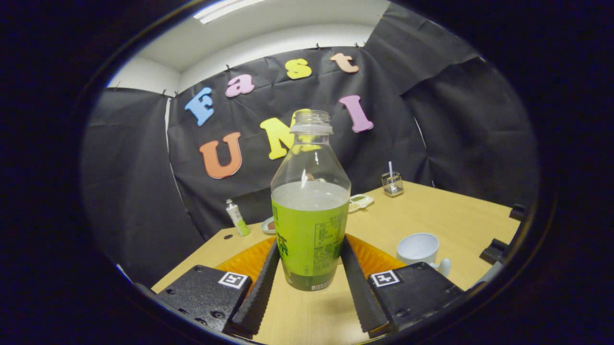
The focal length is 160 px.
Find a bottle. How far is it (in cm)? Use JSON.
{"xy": [310, 183], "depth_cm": 9.6}
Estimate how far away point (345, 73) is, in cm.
86.4
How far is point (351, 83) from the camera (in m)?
0.874
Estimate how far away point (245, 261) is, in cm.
8.8
